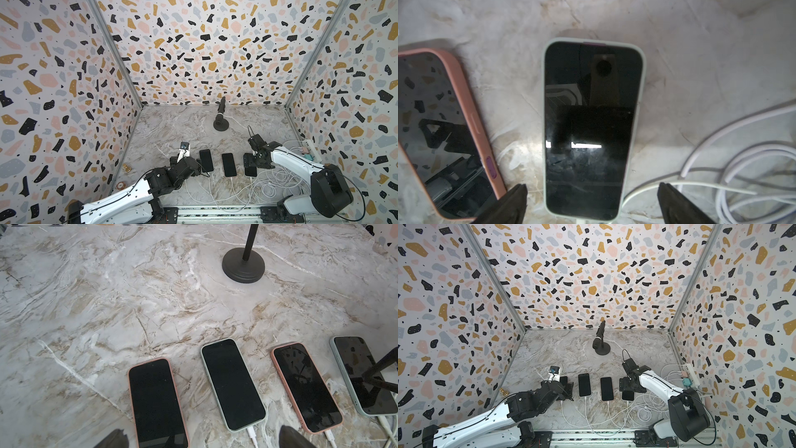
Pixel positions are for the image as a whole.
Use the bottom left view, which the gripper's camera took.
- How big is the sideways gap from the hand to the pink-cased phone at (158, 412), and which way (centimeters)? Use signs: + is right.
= -6.9
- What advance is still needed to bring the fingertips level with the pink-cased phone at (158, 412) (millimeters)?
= 115
